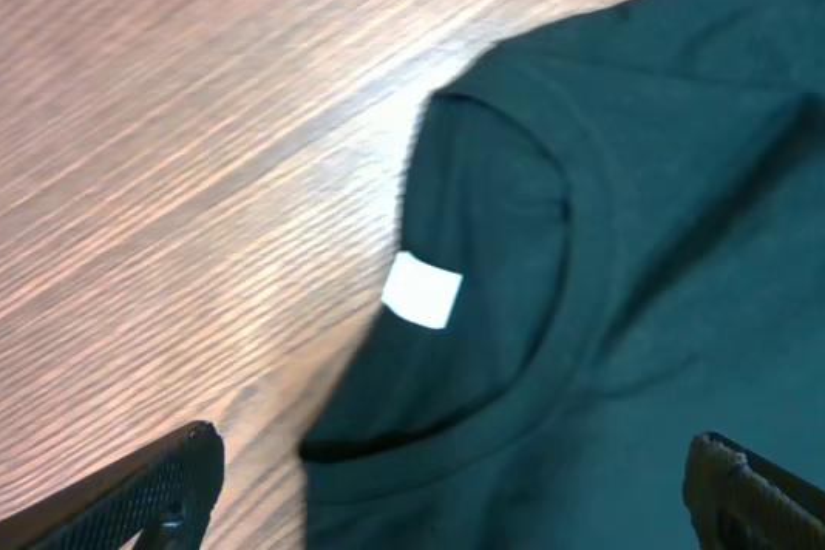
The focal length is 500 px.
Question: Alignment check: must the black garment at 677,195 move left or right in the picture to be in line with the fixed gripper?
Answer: Left

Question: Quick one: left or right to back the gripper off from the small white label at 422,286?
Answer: Right

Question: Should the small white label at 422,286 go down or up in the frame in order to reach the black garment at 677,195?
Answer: Up

